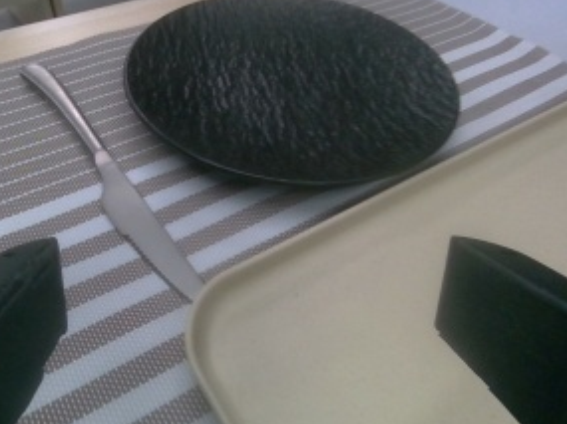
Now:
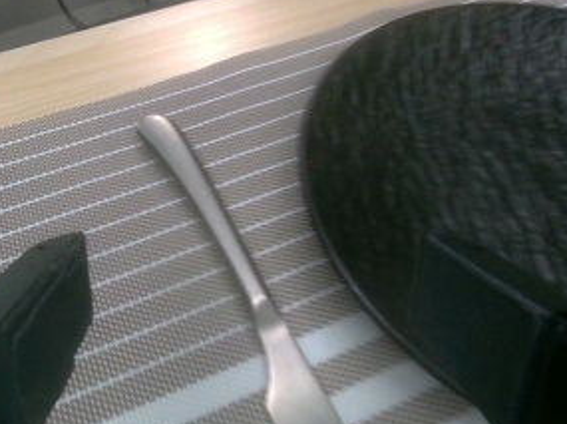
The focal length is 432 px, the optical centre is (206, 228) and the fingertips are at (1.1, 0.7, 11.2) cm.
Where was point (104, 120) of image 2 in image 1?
out of view
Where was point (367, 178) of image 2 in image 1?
[171, 83]
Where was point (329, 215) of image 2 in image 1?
[139, 97]
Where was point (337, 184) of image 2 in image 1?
[149, 84]
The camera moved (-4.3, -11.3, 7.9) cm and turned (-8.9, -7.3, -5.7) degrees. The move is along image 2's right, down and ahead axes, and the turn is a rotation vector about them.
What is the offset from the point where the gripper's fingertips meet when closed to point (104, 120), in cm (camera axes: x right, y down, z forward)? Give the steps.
In image 1: out of view, so can't triangulate
Depth ≈ 21.7 cm
Right of the camera = (x − centre x) × depth ÷ focal length = (104 − 206) × 21.7 ÷ 432 = -5.1 cm
Down from the camera = (y − centre y) × depth ÷ focal length = (120 − 228) × 21.7 ÷ 432 = -5.4 cm
From the fingertips = (right, down, depth) − fingertips = (-5.1, -5.4, 21.7) − (1.1, 0.7, 11.2) = (-6.2, -6.1, 10.5) cm
Between the fingers? no
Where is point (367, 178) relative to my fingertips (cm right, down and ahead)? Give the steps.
In image 1: (171, 83)
Lens distortion: small
Corrected for the turn = (171, 83) rotated by (8.9, 7.3, 5.7) degrees = (245, 3)
Shift in y = 3 − 178 = -175 px
Pixels from centre = 3 − 228 = -225 px
Depth = (focal length × move down − pixels from centre × move ahead) ÷ shift = (432 × (-11.3) − (-225) × 7.9) ÷ (-175) = (-4881.6 − (-1777.5)) ÷ (-175) = -3104.1 ÷ (-175) = 17.7 cm
Right of the camera = (x − centre x) × depth ÷ focal length = (367 − 206) × 17.7 ÷ 432 = 6.6 cm
Down from the camera = (y − centre y) × depth ÷ focal length = (178 − 228) × 17.7 ÷ 432 = -2.0 cm
From the fingertips = (right, down, depth) − fingertips = (6.6, -2.0, 17.7) − (1.1, 0.7, 11.2) = (5.5, -2.7, 6.5) cm
Between the fingers? no
